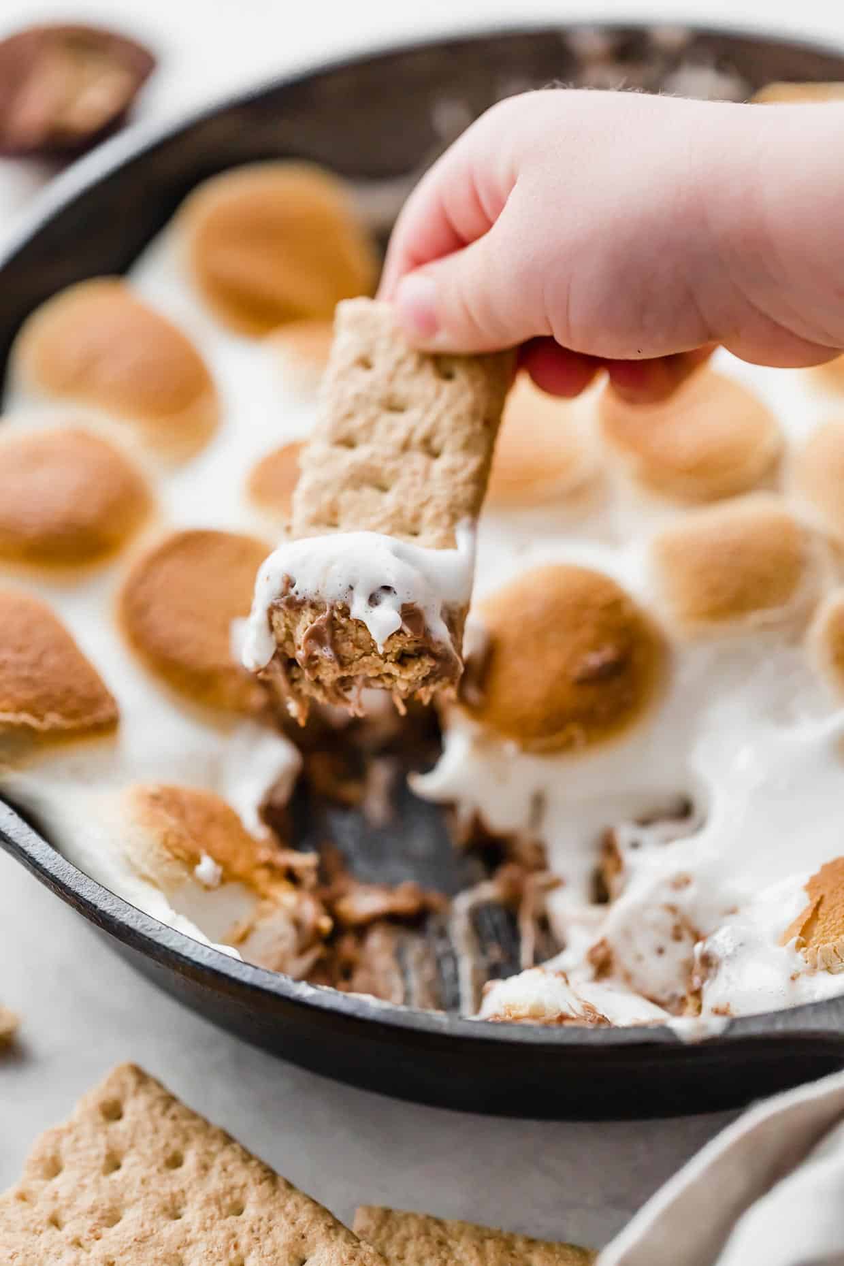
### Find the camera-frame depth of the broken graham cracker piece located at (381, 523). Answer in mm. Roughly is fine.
322

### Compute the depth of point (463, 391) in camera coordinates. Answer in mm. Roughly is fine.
338

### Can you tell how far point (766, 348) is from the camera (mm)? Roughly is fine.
326

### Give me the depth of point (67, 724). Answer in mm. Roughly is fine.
345

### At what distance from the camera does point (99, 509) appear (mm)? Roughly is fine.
366

